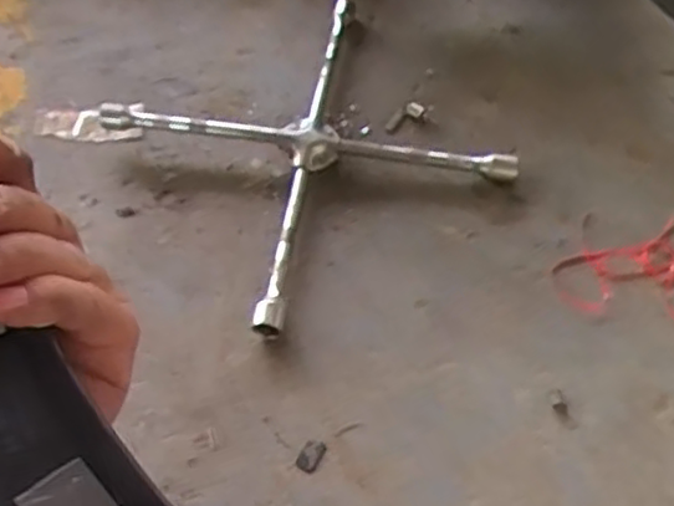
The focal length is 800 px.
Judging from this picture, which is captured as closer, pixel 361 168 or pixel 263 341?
pixel 263 341

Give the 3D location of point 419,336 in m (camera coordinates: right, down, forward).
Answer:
(0.079, 0.080, 0.763)

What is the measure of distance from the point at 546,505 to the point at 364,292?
9.96 inches

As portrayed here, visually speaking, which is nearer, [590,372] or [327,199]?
[590,372]

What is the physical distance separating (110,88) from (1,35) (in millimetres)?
159

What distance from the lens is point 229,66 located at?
99.7cm

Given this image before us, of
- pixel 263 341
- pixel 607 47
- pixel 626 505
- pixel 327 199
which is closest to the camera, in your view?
pixel 626 505

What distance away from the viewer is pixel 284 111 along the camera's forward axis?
908 millimetres

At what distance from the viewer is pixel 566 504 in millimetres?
680

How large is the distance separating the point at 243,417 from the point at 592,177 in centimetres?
44.8

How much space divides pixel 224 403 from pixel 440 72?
47.1 centimetres

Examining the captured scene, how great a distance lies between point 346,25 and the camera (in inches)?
39.09

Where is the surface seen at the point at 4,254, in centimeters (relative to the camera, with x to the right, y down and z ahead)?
(-10.8, 0.0, 26.3)

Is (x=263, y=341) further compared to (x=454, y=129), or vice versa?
(x=454, y=129)

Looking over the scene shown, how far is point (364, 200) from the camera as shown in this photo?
0.836 metres

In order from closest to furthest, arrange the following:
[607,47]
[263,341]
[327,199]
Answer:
1. [263,341]
2. [327,199]
3. [607,47]

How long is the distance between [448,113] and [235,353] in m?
0.374

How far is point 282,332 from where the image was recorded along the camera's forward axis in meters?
0.754

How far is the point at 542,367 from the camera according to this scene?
742 millimetres

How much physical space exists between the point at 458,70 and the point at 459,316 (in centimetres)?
32.9

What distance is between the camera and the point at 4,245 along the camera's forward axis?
0.268 meters

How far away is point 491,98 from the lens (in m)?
0.929

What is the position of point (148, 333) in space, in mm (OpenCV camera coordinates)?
(-178, 77, 765)
